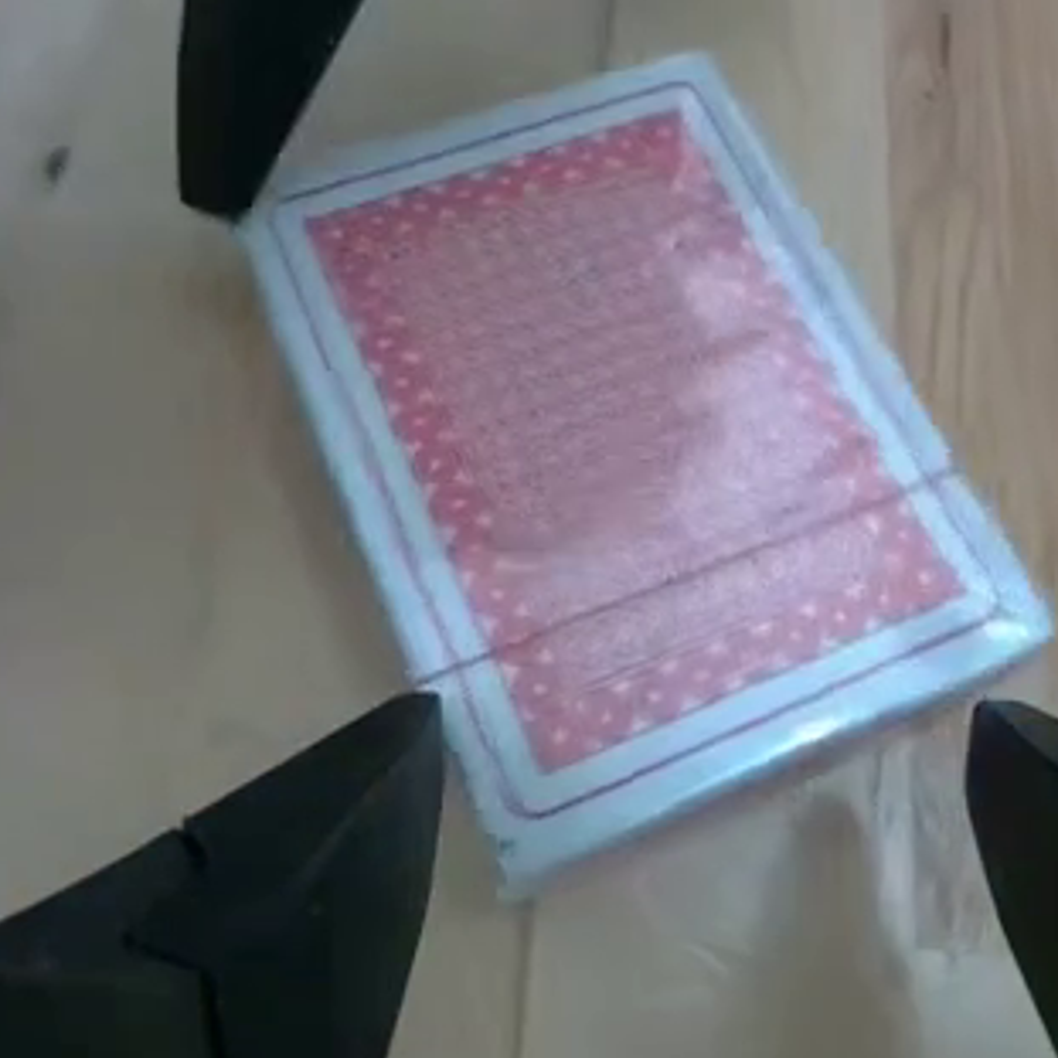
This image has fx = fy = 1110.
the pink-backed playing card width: 7 cm.
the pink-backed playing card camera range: 12 cm.
